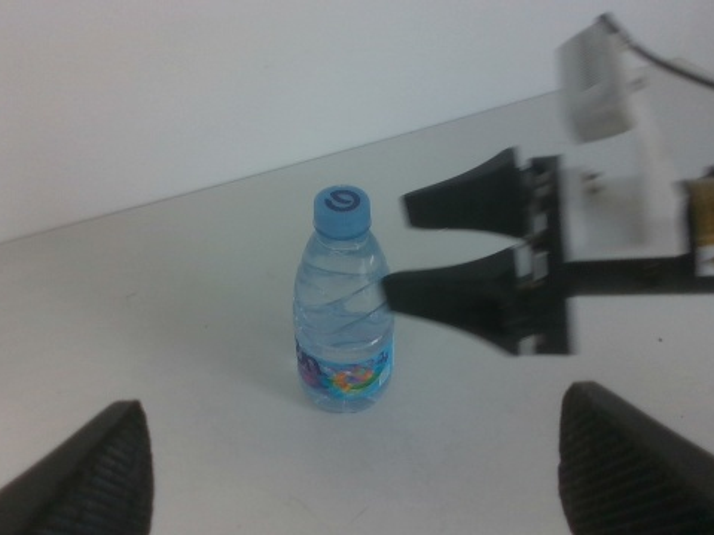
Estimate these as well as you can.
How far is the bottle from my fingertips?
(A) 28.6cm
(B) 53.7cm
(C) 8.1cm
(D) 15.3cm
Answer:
A
